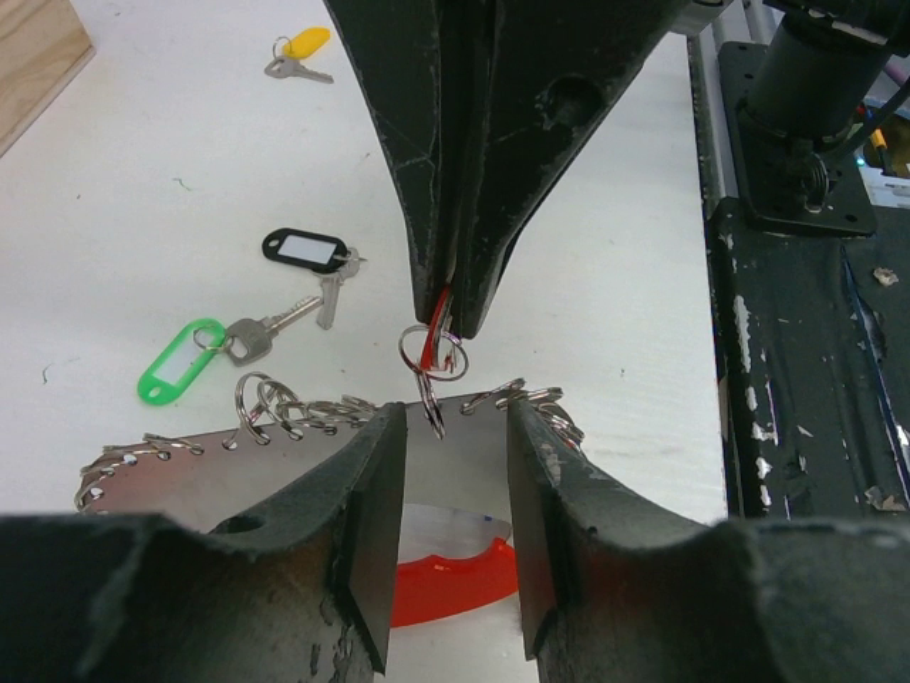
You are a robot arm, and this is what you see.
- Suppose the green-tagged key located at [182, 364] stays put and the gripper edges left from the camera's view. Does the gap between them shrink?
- Yes.
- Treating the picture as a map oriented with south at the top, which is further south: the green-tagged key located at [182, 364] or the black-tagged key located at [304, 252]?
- The black-tagged key.
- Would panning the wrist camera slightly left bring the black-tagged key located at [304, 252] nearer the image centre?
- Yes.
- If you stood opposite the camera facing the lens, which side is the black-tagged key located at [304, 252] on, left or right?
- Right.
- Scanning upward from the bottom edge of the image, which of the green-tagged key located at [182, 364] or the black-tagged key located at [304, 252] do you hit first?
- The green-tagged key.
